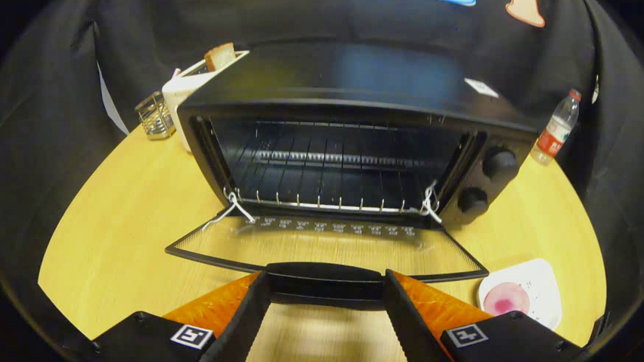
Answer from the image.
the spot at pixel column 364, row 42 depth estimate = 43.9 cm
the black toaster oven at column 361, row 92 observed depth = 14.1 cm
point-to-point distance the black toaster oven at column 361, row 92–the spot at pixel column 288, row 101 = 4.7 cm
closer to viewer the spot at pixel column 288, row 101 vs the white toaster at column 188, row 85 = The spot at pixel column 288, row 101
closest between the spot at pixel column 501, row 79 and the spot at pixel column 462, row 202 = The spot at pixel column 462, row 202
